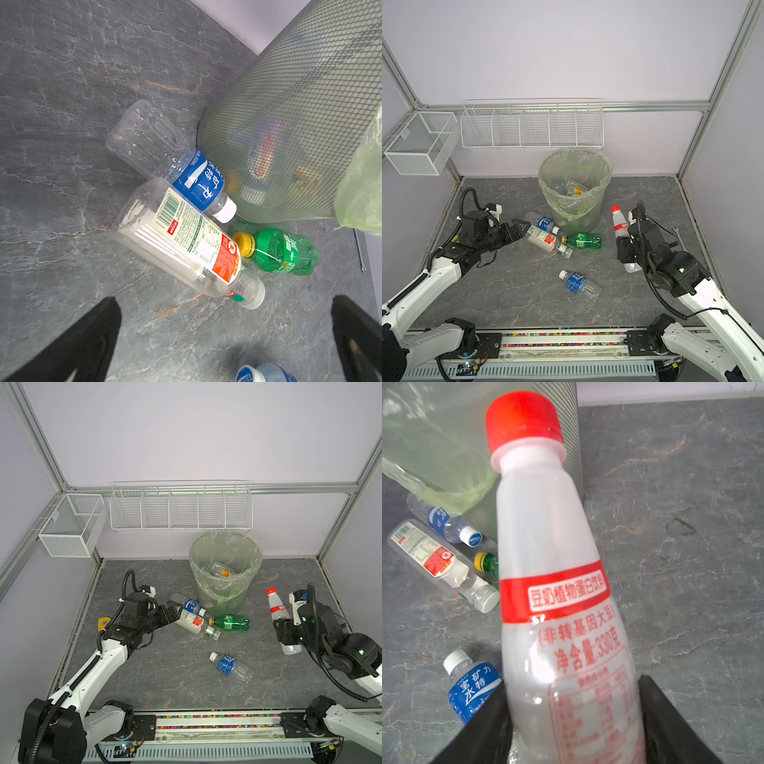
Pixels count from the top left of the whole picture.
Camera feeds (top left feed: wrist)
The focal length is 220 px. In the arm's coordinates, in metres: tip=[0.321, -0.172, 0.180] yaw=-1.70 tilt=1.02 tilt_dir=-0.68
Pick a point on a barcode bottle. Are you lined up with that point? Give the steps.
Barcode bottle: at (189, 244)
Going straight down, the gripper lands at: (113, 288)
Offset right in the picture ≈ 0.041 m
Offset up in the picture ≈ 0.037 m
Picture right, in the arm's axes = (cos(yaw), sin(yaw)) = (cos(-1.70), sin(-1.70)) = (-0.129, -0.992)
Picture up, in the arm's axes = (-sin(yaw), cos(yaw)) = (0.992, -0.129)
Move = offset right · picture right + offset up · picture up = 0.041 · (-0.129, -0.992) + 0.037 · (0.992, -0.129) = (0.031, -0.045) m
New position = tip + move = (0.321, -0.172) + (0.031, -0.045) = (0.352, -0.217) m
Distance to move = √(0.031² + (-0.045)²) = 0.055 m
Lined up (within 0.02 m)? 0.055 ≥ 0.02, so no
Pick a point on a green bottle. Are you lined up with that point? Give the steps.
Green bottle: at (282, 250)
Going straight down, the gripper lands at: (113, 288)
Offset right in the picture ≈ 0.201 m
Offset up in the picture ≈ 0.039 m
Picture right, in the arm's axes = (cos(yaw), sin(yaw)) = (cos(-1.70), sin(-1.70)) = (-0.129, -0.992)
Picture up, in the arm's axes = (-sin(yaw), cos(yaw)) = (0.992, -0.129)
Move = offset right · picture right + offset up · picture up = 0.201 · (-0.129, -0.992) + 0.039 · (0.992, -0.129) = (0.013, -0.204) m
New position = tip + move = (0.321, -0.172) + (0.013, -0.204) = (0.334, -0.376) m
Distance to move = √(0.013² + (-0.204)²) = 0.204 m
Lined up (within 0.02 m)? 0.204 ≥ 0.02, so no
